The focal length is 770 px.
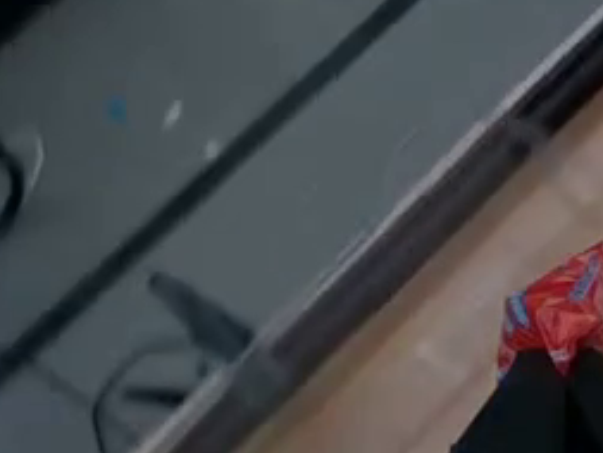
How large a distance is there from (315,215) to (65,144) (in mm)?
753

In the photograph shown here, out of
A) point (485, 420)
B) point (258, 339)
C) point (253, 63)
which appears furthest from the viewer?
point (253, 63)

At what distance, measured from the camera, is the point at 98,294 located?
5.650 feet

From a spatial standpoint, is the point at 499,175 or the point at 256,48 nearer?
the point at 499,175

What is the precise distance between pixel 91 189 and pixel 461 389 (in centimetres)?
163.7

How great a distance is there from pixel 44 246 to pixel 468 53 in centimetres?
102.7

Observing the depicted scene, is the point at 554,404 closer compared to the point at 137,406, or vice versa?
the point at 554,404

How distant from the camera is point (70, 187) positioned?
1924mm

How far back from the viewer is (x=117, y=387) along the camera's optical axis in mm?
1581

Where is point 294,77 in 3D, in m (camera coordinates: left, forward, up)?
(0.008, 1.778, 0.331)

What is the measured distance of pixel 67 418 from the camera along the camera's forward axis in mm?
1598

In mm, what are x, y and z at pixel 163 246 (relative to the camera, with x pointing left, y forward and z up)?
(275, 1705, -44)

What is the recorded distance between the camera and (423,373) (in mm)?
363

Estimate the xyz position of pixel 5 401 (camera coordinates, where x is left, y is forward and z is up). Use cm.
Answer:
(57.5, 169.5, -35.3)

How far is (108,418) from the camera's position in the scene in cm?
155.2

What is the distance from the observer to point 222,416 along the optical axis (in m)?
0.386

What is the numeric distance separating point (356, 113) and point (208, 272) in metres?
0.444

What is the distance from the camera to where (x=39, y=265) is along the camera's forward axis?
1846 mm

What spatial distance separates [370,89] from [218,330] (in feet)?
4.349

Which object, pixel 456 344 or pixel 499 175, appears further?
pixel 499 175

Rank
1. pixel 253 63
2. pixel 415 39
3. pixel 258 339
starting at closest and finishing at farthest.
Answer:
1. pixel 258 339
2. pixel 415 39
3. pixel 253 63

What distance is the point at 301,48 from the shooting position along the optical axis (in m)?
1.811

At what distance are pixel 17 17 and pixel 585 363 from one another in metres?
2.446
